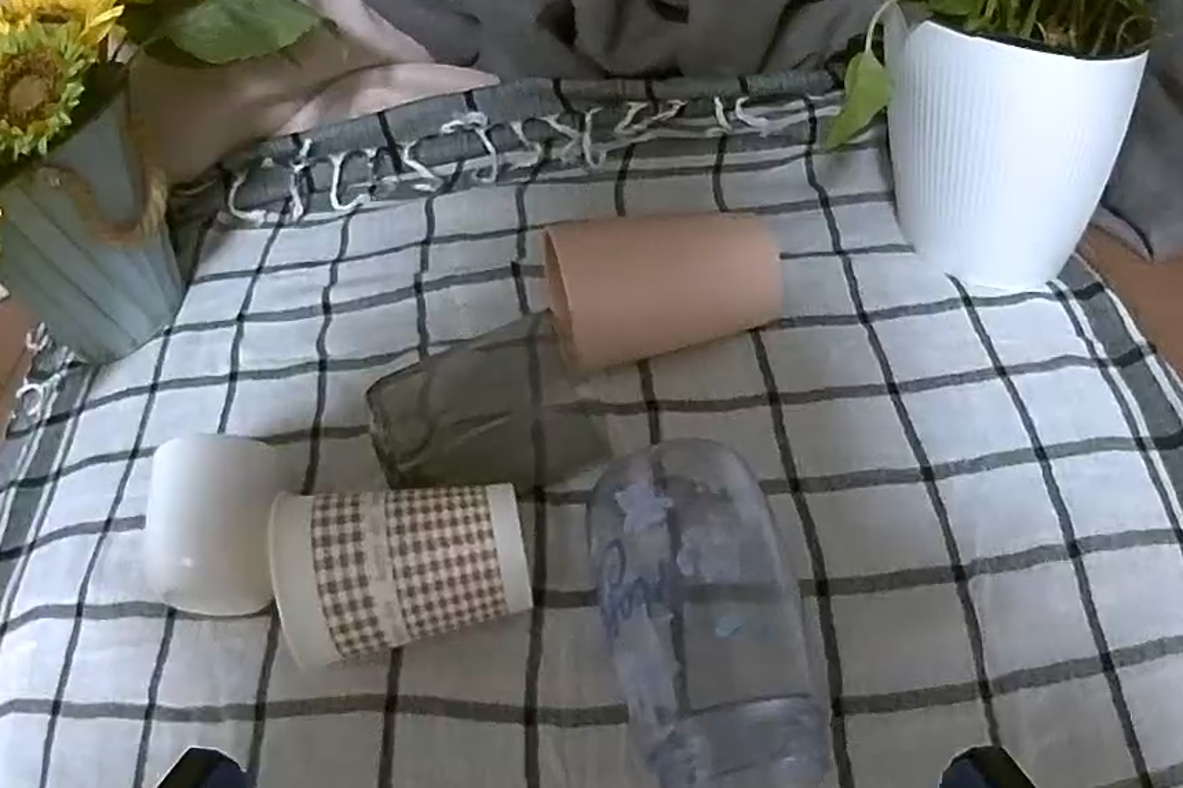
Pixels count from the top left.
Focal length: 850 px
- need width of the tan cup near (636, 289)
- 64mm
- Is the checked paper cup near (369, 569)'s width under 90mm? True or false?
- True
- How long is the checked paper cup near (369, 569) in actual size?
- 93mm
- Is the sunflower vase near (86, 252) or the checked paper cup near (369, 569) the nearer one?
- The checked paper cup
